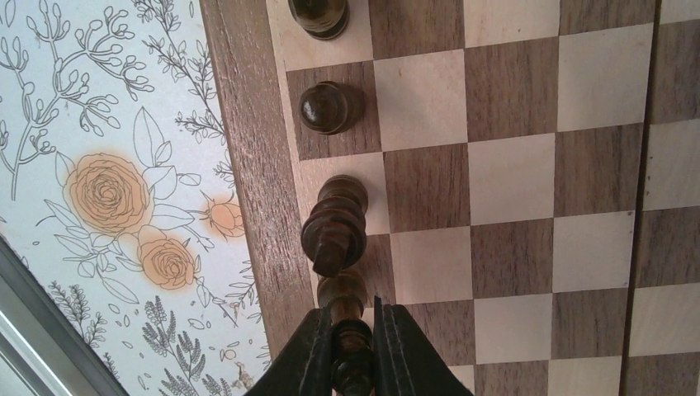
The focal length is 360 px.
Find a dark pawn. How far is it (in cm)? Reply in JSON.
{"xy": [331, 102], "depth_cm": 8.3}
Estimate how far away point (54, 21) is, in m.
0.143
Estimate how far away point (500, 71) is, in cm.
11.6
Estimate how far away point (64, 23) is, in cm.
14.3
